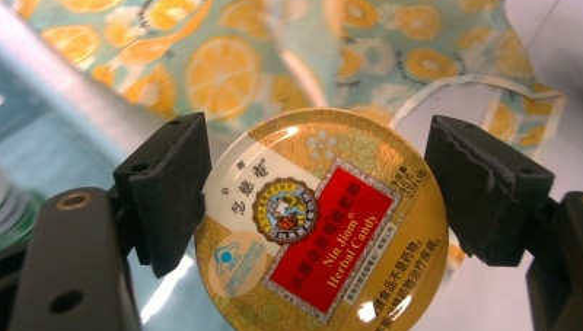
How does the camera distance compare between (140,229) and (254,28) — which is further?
(254,28)

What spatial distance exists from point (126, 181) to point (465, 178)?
77 mm

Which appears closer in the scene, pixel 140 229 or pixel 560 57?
pixel 140 229

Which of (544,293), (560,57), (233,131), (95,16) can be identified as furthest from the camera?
(560,57)

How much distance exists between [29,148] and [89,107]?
47 millimetres

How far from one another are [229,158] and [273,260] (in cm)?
2.8

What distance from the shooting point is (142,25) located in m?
0.280

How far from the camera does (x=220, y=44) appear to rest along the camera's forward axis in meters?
0.202

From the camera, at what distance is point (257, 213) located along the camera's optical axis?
0.079m

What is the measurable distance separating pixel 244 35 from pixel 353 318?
0.586ft

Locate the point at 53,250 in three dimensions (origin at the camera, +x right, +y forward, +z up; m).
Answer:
(-0.039, 0.052, -0.014)

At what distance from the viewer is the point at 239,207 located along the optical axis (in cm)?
7.9

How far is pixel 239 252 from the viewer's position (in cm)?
7.9

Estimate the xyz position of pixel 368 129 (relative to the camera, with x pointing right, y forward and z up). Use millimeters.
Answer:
(19, 80, 9)

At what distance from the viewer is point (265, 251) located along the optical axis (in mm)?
78

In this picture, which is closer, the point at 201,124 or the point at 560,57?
the point at 201,124

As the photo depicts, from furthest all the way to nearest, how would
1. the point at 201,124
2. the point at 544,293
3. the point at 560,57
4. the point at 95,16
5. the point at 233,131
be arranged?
the point at 560,57 > the point at 95,16 > the point at 233,131 > the point at 201,124 > the point at 544,293

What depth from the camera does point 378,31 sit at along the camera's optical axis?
317 millimetres

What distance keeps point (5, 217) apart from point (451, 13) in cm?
39.8

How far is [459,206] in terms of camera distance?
0.254 feet

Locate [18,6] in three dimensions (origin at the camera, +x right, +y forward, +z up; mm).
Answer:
(-230, 269, 134)

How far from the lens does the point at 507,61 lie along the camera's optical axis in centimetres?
29.7

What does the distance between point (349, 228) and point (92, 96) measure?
0.246 meters
